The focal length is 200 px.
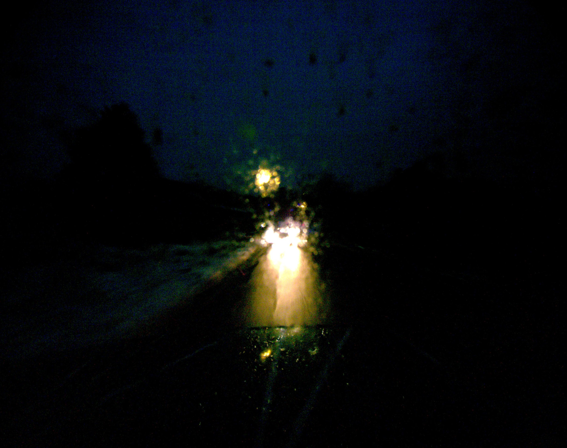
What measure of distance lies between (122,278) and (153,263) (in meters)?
2.31

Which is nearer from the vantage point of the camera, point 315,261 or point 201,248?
point 315,261

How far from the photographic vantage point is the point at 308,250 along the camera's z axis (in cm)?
1344

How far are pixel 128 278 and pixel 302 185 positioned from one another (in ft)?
99.2

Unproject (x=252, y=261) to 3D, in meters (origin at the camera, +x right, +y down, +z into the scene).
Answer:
(-1.45, 1.62, 9.09)

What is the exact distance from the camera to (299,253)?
11.7 meters

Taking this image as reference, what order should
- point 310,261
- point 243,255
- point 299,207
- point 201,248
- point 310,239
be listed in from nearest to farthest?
1. point 310,261
2. point 243,255
3. point 201,248
4. point 310,239
5. point 299,207

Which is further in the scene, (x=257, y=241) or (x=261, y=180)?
(x=261, y=180)

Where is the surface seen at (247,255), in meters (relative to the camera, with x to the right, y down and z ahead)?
(-1.96, 1.54, 10.37)

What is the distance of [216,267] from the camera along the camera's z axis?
8.03 m

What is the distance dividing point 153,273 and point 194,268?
1477mm

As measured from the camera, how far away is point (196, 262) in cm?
942

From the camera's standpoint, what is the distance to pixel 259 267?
26.0 ft

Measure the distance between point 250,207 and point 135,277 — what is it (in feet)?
136

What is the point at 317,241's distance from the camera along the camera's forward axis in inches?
848

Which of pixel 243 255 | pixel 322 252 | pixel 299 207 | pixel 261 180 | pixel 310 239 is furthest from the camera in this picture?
pixel 299 207

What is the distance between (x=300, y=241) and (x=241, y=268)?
1312cm

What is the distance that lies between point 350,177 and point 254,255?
24.9 metres

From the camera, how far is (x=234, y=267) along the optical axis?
779 cm

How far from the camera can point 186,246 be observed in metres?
15.4

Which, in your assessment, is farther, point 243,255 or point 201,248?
point 201,248

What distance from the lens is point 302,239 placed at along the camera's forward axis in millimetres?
23563

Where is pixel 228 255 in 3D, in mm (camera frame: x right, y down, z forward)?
(-3002, 1591, 10713)
